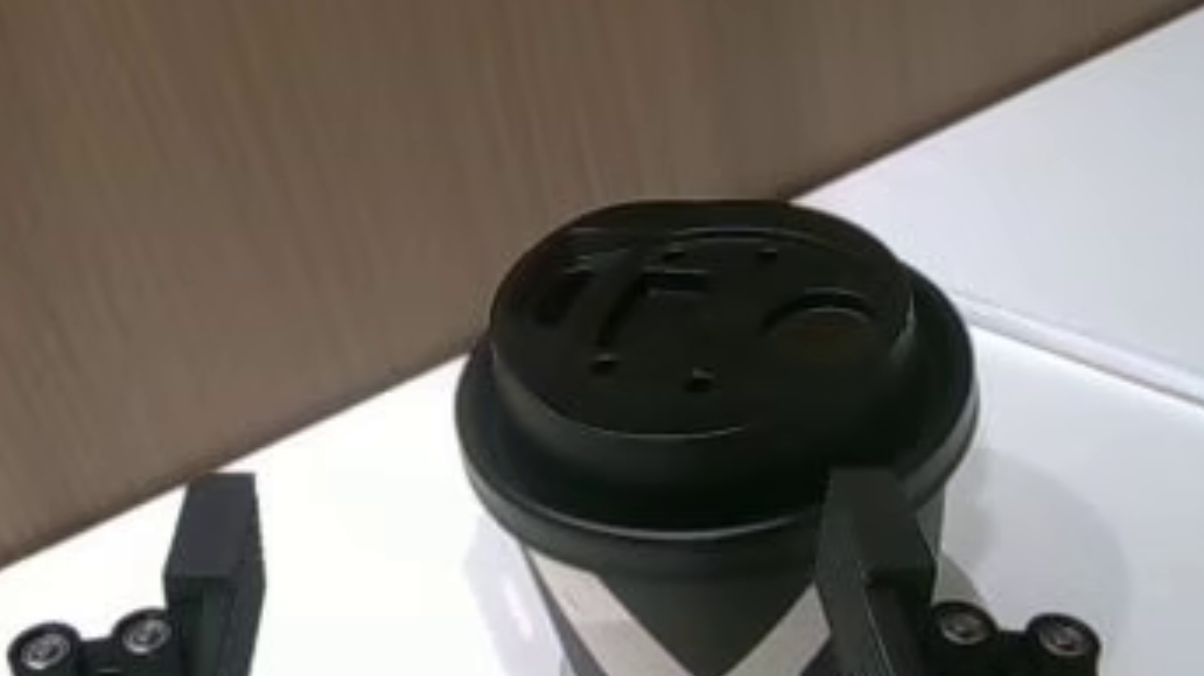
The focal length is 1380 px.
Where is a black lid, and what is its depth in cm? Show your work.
Position in the image: (680, 362)
Opposite edges: (460, 402), (967, 340)
Apparent span = √((967 - 460)² + (402 - 340)²) = 511 px
Real span ≈ 8.1 cm
Depth = focal length · real span / apparent span = 1380 · 8.1 / 511 = 21.9 cm
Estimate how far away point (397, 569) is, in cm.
34.7
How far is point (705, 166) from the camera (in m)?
0.450
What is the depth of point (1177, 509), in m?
0.308
